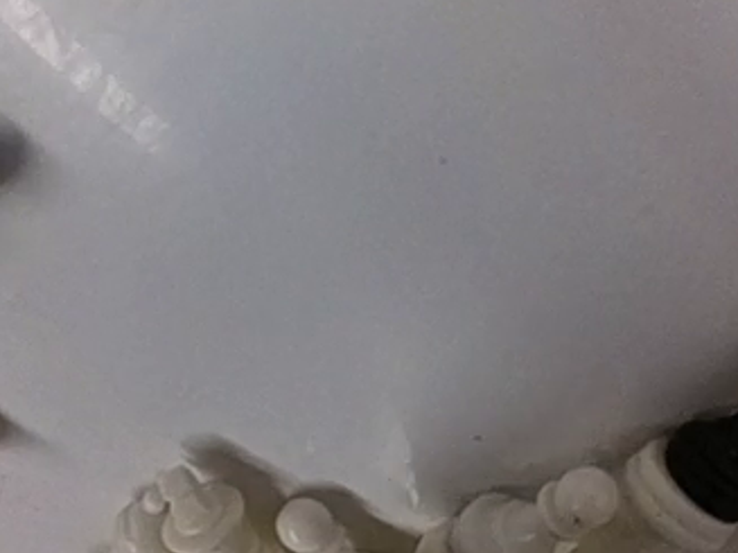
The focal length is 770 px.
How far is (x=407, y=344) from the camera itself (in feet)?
0.295

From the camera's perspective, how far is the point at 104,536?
118 millimetres

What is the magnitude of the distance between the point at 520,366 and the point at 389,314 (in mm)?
18

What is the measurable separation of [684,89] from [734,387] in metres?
0.045

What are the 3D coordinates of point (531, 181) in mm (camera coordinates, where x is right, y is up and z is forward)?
(17, 10, 76)

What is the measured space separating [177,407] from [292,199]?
0.036 metres

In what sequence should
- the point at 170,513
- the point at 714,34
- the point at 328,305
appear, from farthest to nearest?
1. the point at 170,513
2. the point at 328,305
3. the point at 714,34

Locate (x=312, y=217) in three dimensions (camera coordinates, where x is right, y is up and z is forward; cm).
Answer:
(-0.6, 0.6, 8.0)

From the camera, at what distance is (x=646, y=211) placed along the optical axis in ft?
0.255

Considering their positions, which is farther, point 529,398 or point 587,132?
point 529,398

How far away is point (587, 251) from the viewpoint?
81 mm

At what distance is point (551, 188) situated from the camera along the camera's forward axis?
7.7 centimetres

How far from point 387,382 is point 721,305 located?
0.137 ft

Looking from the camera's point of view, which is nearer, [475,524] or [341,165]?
[341,165]

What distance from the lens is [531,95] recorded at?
7.1 centimetres

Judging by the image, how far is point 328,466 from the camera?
0.104 meters

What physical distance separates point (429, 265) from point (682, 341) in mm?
34

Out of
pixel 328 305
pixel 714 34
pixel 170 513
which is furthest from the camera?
pixel 170 513

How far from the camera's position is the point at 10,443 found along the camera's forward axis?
4.15 inches

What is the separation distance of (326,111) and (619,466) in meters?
0.066

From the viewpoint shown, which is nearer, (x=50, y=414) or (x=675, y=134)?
(x=675, y=134)

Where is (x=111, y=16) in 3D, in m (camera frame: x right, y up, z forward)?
(-0.025, 0.024, 0.067)

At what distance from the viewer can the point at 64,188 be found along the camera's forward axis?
7.9cm
